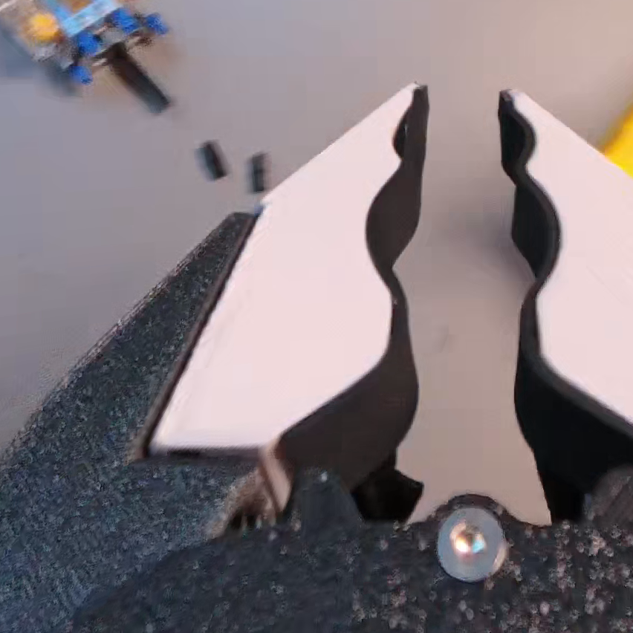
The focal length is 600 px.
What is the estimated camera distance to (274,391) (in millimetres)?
77

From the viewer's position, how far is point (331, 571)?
0.191ft

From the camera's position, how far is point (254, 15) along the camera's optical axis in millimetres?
262

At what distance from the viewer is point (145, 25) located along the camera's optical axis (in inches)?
10.24

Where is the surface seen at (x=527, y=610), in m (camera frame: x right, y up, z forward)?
(0.018, -0.023, 0.053)

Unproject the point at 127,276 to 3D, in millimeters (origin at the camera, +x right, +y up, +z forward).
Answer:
(-68, 20, 259)

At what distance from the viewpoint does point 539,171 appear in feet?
0.317

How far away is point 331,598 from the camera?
0.057 metres

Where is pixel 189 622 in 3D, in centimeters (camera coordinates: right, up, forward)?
(-0.8, -2.2, 5.9)

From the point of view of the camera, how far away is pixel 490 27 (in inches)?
9.75

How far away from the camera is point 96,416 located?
7.9 cm

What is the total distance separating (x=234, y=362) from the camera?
0.081m
